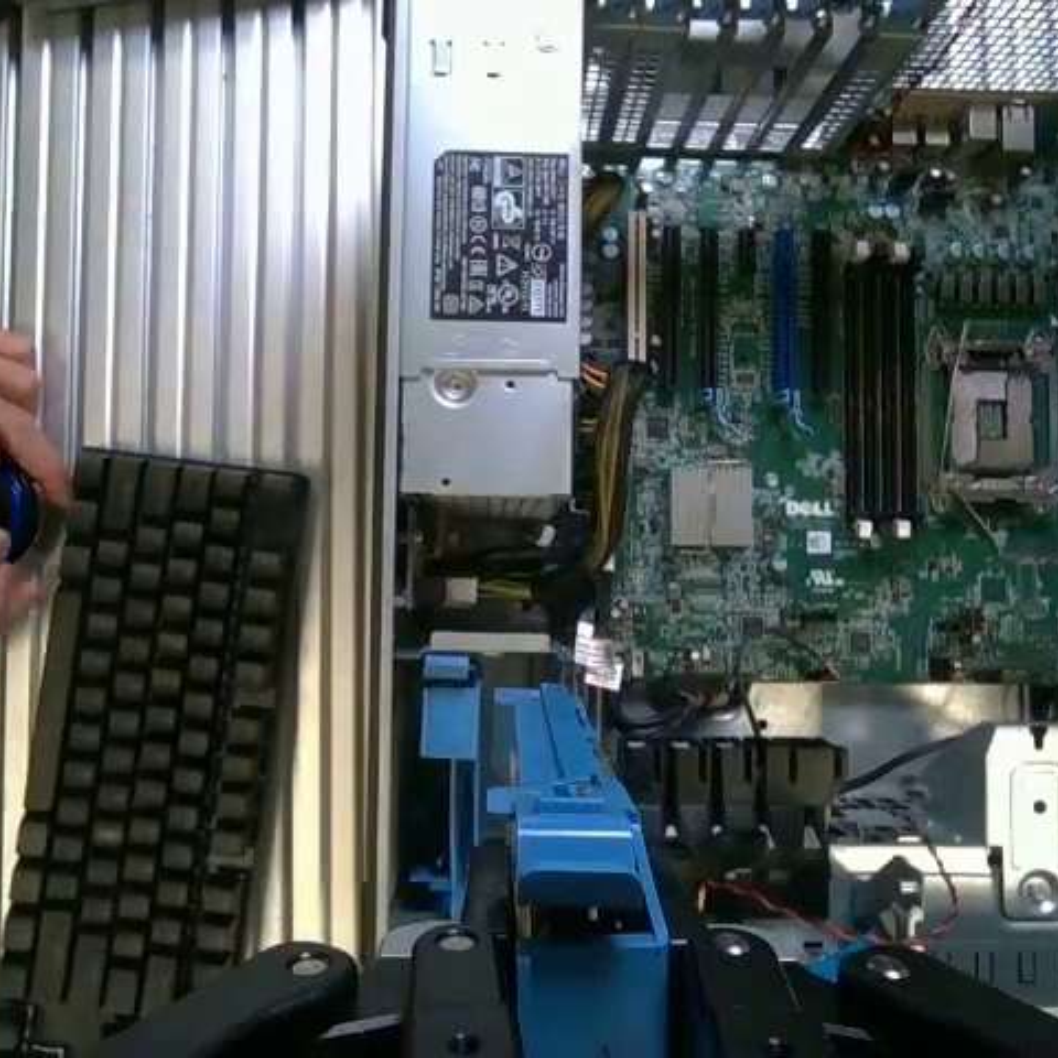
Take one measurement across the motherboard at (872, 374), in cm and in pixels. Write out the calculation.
Physical size: about 28.5 cm
Edges: (872, 159), (872, 679)
Size in the image = 679 - 159 = 520 px
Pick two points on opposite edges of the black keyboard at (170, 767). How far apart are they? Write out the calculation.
Physical size: about 12.1 cm
Edges: (33, 747), (264, 782)
Size in the image = sqrt((264 - 33)^2 + (782 - 747)^2) = 234 px
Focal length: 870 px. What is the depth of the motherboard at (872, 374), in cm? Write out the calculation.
Distance = focal length * physical size / size in the image = 870 * 28.5 / 520 = 47.7 cm
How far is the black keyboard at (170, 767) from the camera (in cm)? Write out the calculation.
Distance = focal length * physical size / size in the image = 870 * 12.1 / 234 = 45.0 cm
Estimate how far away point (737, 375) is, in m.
0.47
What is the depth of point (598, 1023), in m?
0.10
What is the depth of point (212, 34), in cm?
49.2
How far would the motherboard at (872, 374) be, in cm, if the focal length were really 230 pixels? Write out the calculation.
Distance = focal length * physical size / size in the image = 230 * 28.5 / 520 = 12.6 cm
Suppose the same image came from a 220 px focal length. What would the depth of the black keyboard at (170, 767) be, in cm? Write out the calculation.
Distance = focal length * physical size / size in the image = 220 * 12.1 / 234 = 11.4 cm
